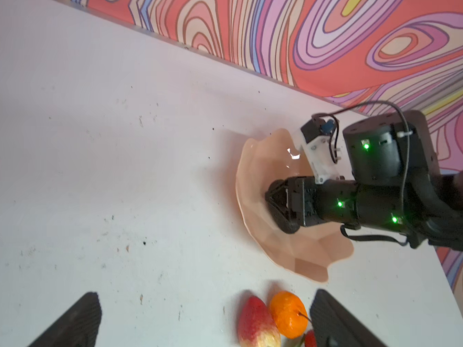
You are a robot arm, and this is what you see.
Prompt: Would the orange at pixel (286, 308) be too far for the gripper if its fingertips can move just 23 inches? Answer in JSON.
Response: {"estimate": false}

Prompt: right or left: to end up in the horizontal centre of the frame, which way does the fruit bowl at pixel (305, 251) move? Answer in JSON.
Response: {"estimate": "left"}

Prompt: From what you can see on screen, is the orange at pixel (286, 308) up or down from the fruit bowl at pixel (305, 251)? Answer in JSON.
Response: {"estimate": "down"}

